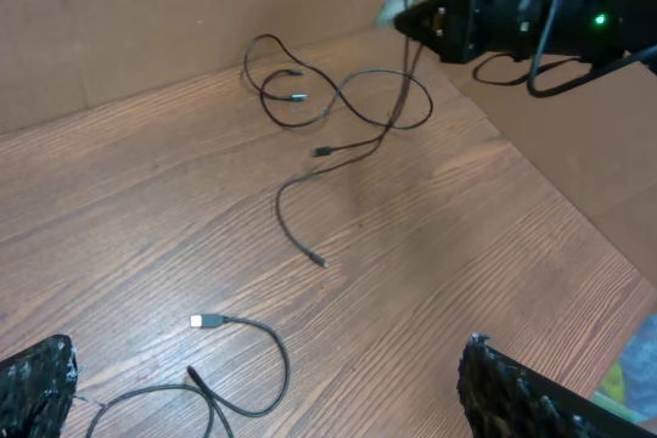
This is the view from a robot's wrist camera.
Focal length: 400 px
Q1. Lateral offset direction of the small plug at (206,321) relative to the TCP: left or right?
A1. left

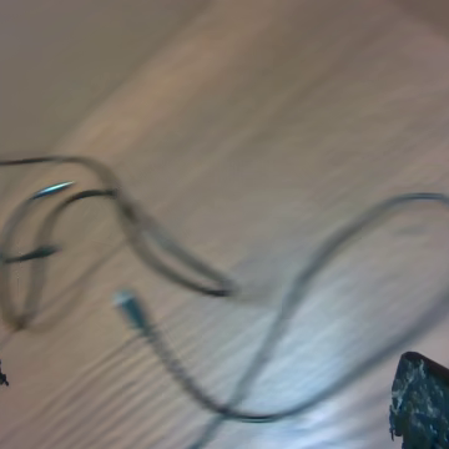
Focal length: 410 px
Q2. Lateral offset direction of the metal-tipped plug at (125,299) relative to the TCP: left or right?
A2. left

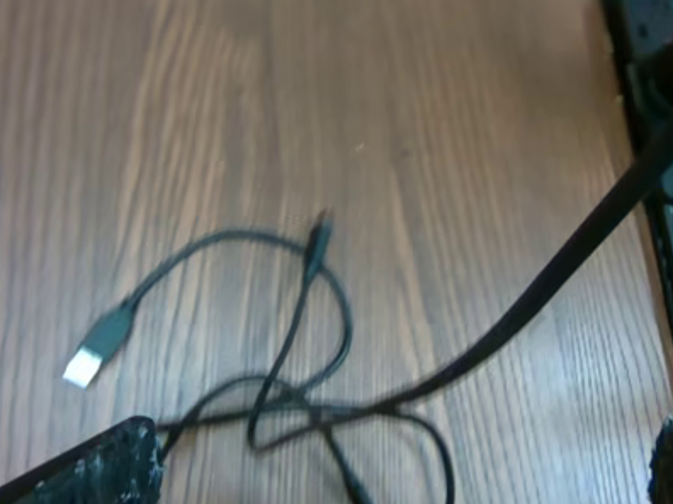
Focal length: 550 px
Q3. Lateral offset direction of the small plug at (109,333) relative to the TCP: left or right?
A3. left

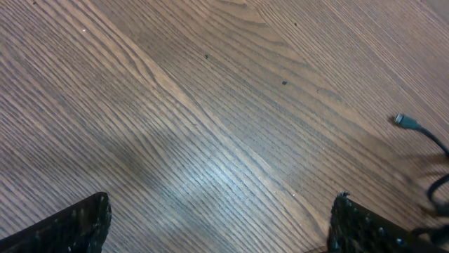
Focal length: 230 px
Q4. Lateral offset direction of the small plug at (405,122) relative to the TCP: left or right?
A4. right

